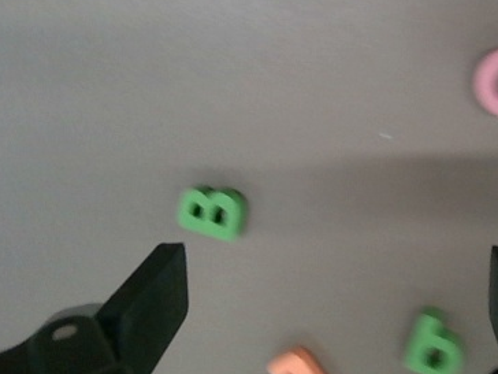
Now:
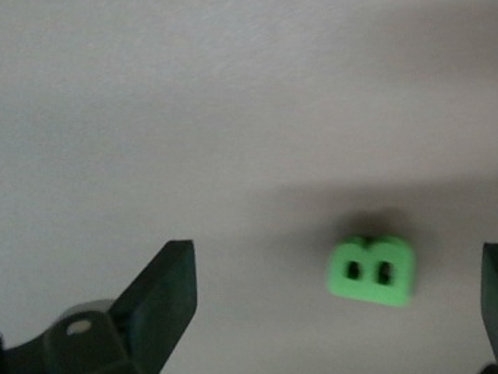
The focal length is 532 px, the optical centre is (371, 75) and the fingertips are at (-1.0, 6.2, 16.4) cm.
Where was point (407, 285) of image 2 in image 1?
[235, 227]
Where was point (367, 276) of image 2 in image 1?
[206, 216]
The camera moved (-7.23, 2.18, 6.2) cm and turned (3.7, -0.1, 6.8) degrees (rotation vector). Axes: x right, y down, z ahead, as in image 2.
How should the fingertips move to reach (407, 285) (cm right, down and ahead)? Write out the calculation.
In image 1: (235, 227)
Lens distortion: small
Without the rotation = (235, 227) rotated by (-3.7, 0.1, -6.8) degrees = (254, 280)
Parallax in x = 254 − 407 = -153 px
Pixels from centre = 254 − 371 = -117 px
Depth = (focal length × move right − pixels from centre × move ahead) ÷ parallax = (532 × (-7.23) − (-117) × 6.2) ÷ (-153) = (-3846.36 − (-725.4)) ÷ (-153) = -3120.96 ÷ (-153) = 20.4 cm
Right of the camera = (x − centre x) × depth ÷ focal length = (407 − 371) × 20.4 ÷ 532 = 1.4 cm
Down from the camera = (y − centre y) × depth ÷ focal length = (285 − 75) × 20.4 ÷ 532 = 8.1 cm
From the fingertips = (right, down, depth) − fingertips = (1.4, 8.1, 20.4) − (-1.0, 6.2, 16.4) = (2.4, 1.9, 4.0) cm
Is that point where the fingertips would close? no
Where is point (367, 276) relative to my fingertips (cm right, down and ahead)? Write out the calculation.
In image 1: (206, 216)
Lens distortion: small
Without the rotation = (206, 216) rotated by (-3.7, 0.1, -6.8) degrees = (224, 272)
Parallax in x = 224 − 367 = -143 px
Pixels from centre = 224 − 371 = -147 px
Depth = (focal length × move right − pixels from centre × move ahead) ÷ parallax = (532 × (-7.23) − (-147) × 6.2) ÷ (-143) = (-3846.36 − (-911.4)) ÷ (-143) = -2934.96 ÷ (-143) = 20.5 cm
Right of the camera = (x − centre x) × depth ÷ focal length = (367 − 371) × 20.5 ÷ 532 = -0.2 cm
Down from the camera = (y − centre y) × depth ÷ focal length = (276 − 75) × 20.5 ÷ 532 = 7.7 cm
From the fingertips = (right, down, depth) − fingertips = (-0.2, 7.7, 20.5) − (-1.0, 6.2, 16.4) = (0.8, 1.5, 4.1) cm
Is that point where the fingertips would close? no
